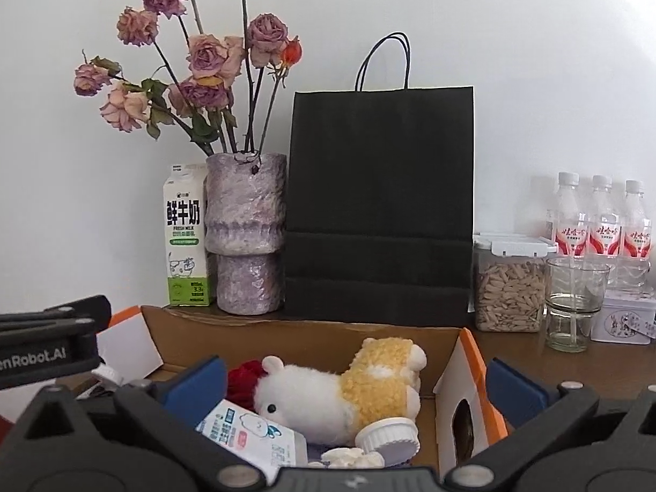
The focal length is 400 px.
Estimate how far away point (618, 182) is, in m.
0.55
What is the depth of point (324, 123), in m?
0.54
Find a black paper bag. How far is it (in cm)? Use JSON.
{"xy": [378, 227], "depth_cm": 53.5}
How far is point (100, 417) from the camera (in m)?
0.07
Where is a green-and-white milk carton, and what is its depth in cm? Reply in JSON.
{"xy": [188, 273], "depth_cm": 62.1}
